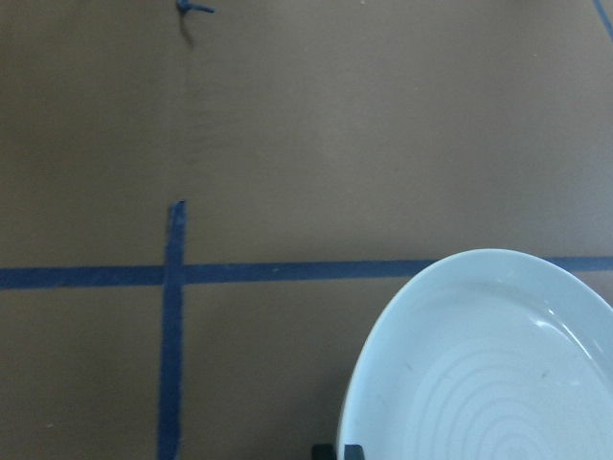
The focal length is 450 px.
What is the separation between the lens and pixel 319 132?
285 millimetres

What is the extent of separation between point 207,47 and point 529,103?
0.825 ft

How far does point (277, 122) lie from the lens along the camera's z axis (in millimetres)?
279

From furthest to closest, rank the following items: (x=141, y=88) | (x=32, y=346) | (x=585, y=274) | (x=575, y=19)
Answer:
(x=575, y=19) → (x=585, y=274) → (x=141, y=88) → (x=32, y=346)

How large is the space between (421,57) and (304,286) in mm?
209

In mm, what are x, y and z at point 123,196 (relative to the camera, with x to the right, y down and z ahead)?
(-96, -19, 232)

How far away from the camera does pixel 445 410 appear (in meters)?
0.209

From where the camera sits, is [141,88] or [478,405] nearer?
[478,405]

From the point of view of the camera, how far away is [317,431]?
22.0cm

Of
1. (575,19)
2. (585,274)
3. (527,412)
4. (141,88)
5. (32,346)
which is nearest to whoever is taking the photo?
(32,346)

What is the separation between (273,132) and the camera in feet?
0.901

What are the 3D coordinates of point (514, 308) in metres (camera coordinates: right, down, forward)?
(0.110, 0.040, 0.237)

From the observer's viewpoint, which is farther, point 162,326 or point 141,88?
point 141,88

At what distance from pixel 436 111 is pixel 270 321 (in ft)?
0.646

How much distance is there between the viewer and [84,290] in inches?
8.34

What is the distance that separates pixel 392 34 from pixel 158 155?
0.206 m

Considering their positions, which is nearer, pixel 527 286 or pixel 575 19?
pixel 527 286

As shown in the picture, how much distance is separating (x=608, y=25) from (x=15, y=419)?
0.573 meters

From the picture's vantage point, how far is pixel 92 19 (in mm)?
269

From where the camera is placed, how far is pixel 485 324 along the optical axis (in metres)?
0.229

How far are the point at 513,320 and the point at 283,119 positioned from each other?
0.177 m

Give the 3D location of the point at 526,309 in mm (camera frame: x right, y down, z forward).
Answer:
(118, 41, 239)

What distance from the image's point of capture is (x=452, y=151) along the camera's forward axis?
311 mm
